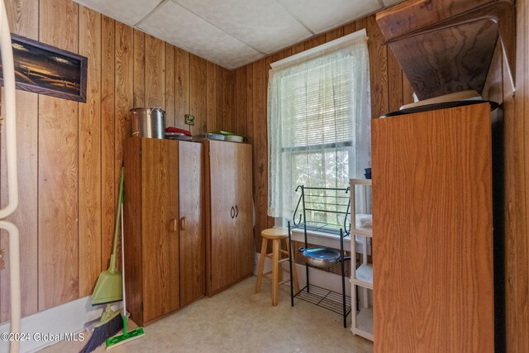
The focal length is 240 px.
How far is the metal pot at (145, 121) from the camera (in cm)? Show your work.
Opposite edges: (131, 123), (165, 123)
Actual size ≈ 30.5 cm
Apparent size = 165 - 131 = 34 px
Distance = focal length · actual size / apparent size = 240 · 30.5 / 34 = 215.3 cm
